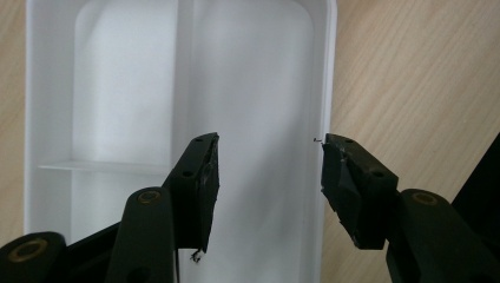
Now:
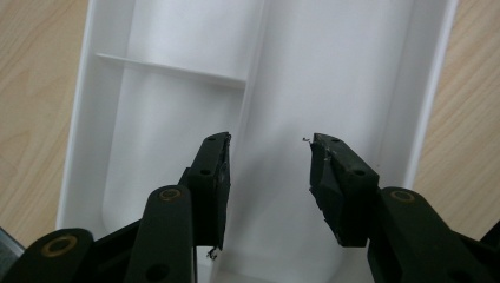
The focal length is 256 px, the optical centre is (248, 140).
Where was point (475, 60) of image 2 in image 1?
[374, 119]
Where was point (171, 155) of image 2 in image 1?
hidden
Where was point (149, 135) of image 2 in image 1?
[102, 219]
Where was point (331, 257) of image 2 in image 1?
out of view
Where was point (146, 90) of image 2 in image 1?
[95, 180]
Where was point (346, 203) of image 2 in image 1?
on the gripper
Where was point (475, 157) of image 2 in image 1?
hidden
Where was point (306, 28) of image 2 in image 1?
[224, 110]
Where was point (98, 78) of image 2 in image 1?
[46, 183]
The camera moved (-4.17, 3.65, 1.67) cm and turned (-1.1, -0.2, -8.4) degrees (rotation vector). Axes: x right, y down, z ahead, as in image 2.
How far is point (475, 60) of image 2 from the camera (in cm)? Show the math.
In image 1: (374, 119)
Lens distortion: small
Without the rotation = (374, 119) rotated by (1.1, 0.2, 8.4) degrees = (377, 133)
Disparity in x = 377 - 475 = -98 px
Pixels from centre = 377 - 248 = 129 px
Depth = (focal length · move right - pixels from centre · move ahead) / disparity = (256 · (-4.17) - 129 · 1.67) / (-98) = (-1067.52 - 215.43) / (-98) = -1282.95 / (-98) = 13.1 cm
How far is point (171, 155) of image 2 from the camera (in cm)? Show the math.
In image 1: hidden, so can't triangulate
Estimated depth ≈ 14.6 cm
